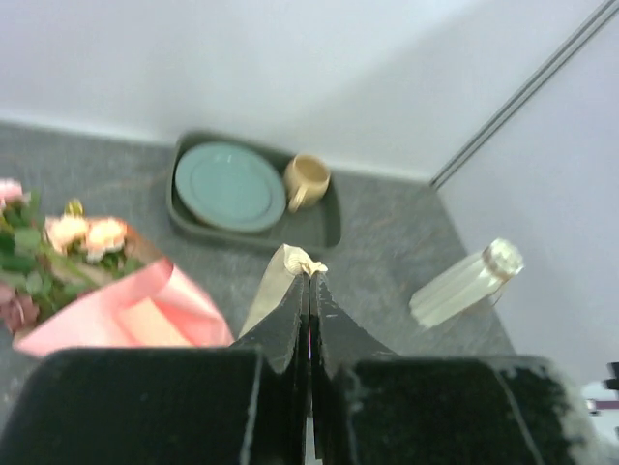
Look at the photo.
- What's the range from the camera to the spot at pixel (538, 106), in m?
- I'd say 0.918m.
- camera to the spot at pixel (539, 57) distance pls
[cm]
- Around 86.4cm.
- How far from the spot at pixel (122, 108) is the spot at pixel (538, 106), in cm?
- About 93.9cm.
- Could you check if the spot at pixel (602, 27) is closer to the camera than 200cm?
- Yes
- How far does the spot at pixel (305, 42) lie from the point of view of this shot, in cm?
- Close to 70.1cm.
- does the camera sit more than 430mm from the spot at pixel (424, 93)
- Yes
